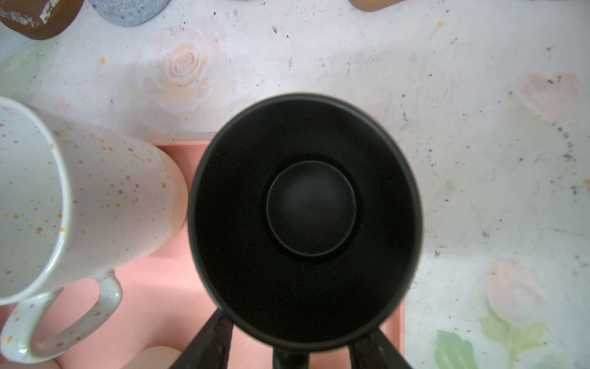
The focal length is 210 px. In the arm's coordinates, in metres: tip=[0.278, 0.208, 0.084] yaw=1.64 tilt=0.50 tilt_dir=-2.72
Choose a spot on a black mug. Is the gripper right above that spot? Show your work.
Black mug: at (306, 212)
Going straight down, the gripper lands at: (286, 313)
Offset right in the image ≈ 0.003 m
Offset up in the image ≈ 0.038 m
Image right, in the arm's axes = (cos(yaw), sin(yaw)) = (cos(1.64), sin(1.64)) = (-0.069, 0.998)
Image up, in the arm's axes = (-sin(yaw), cos(yaw)) = (-0.998, -0.069)
Move = offset right × image right + offset up × image up = 0.003 × (-0.069, 0.998) + 0.038 × (-0.998, -0.069) = (-0.038, 0.000) m
Goal = tip + move = (0.278, 0.208) + (-0.038, 0.000) = (0.240, 0.208) m
Length of the move = √((-0.038)² + 0.000²) = 0.038 m
Lined up (within 0.02 m)? 0.038 ≥ 0.02, so no
